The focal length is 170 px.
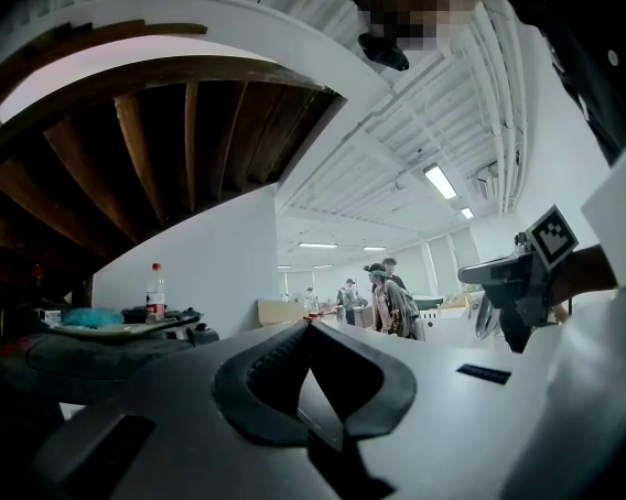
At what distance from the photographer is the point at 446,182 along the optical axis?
1702 millimetres

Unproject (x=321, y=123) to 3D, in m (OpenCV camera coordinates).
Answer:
(0.076, -1.035, 1.154)

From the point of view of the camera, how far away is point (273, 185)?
6.385 feet

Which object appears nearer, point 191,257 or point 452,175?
point 191,257

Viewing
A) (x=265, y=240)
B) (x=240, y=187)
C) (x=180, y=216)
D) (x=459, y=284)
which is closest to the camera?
(x=180, y=216)

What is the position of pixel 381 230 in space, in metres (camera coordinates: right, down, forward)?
(1.881, -0.514, 4.346)

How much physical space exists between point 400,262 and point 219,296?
18.507 feet

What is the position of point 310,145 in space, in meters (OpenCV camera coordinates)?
(-0.019, -0.910, 1.296)

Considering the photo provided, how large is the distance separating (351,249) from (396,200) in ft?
8.469

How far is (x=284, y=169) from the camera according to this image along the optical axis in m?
1.747

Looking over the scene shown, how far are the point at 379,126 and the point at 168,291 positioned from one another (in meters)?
2.446

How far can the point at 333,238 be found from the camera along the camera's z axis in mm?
4555

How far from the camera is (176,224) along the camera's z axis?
1189 mm

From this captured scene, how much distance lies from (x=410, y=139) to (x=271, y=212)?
5.998 feet

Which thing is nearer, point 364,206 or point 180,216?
point 180,216

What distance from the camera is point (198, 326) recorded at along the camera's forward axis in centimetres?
42.7

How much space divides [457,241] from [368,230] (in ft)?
9.908

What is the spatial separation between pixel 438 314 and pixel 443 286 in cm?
231.2

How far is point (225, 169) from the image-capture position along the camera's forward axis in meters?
1.225

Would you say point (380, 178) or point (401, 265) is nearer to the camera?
point (380, 178)

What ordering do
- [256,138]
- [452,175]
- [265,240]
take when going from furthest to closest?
[452,175], [265,240], [256,138]

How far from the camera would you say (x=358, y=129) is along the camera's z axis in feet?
3.714

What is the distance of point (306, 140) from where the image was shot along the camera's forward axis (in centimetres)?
134.2
